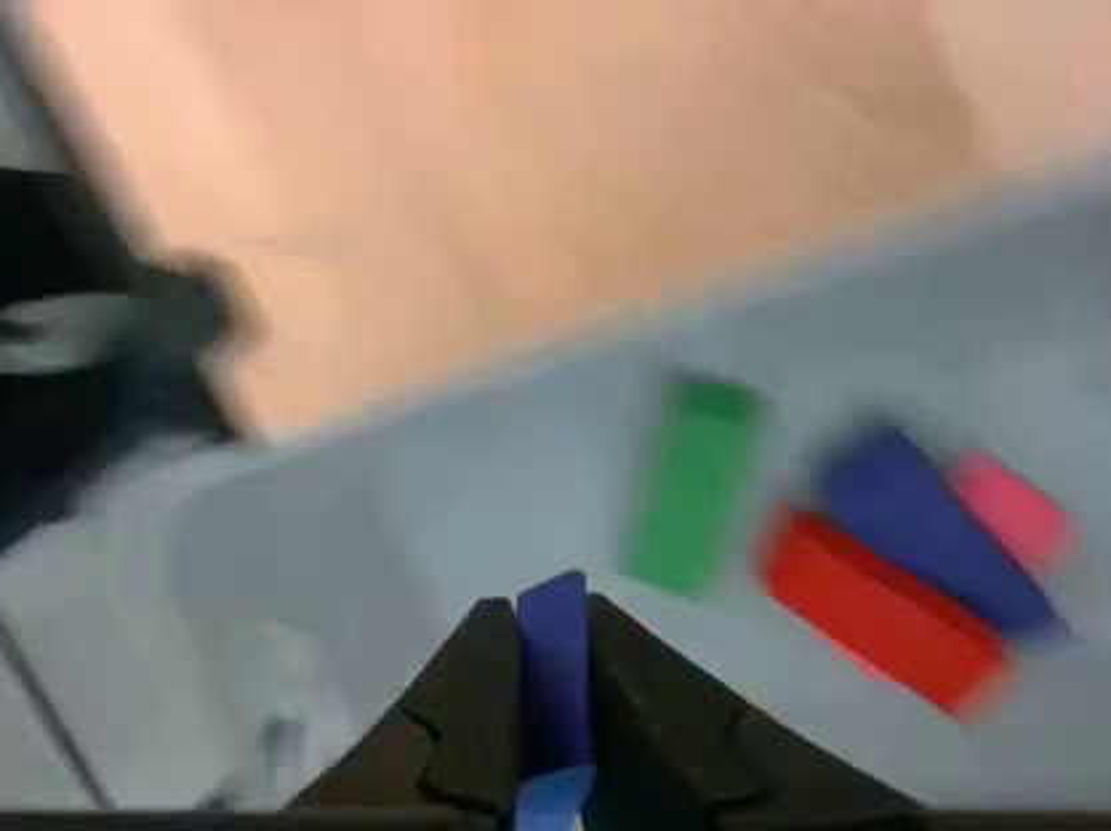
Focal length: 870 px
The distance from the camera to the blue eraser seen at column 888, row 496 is 16.9 cm.
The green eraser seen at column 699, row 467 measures 2.1 cm across.
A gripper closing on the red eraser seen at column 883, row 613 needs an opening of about 2.0 cm.
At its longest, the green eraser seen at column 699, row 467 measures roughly 5.1 cm.
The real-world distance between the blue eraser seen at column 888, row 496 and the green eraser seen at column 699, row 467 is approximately 3.8 cm.
